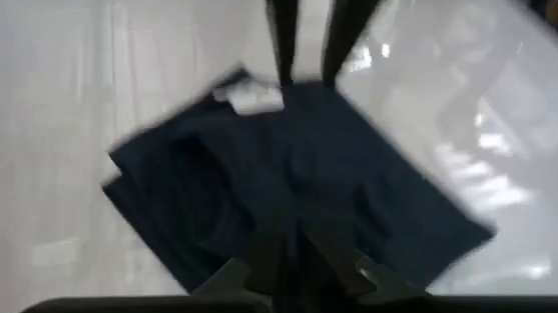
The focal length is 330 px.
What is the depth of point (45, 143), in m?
0.229
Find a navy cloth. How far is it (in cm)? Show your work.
Position in the image: (342, 177)
Endpoints: (104, 188), (429, 183)
Span in the image = √((429 − 104)² + (188 − 183)²) = 325 px
Real span ≈ 23.7 cm
Depth = focal length × real span / span in the image = 330 × 23.7 / 325 = 24.1 cm
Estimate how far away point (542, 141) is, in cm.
30.2
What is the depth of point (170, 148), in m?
0.236
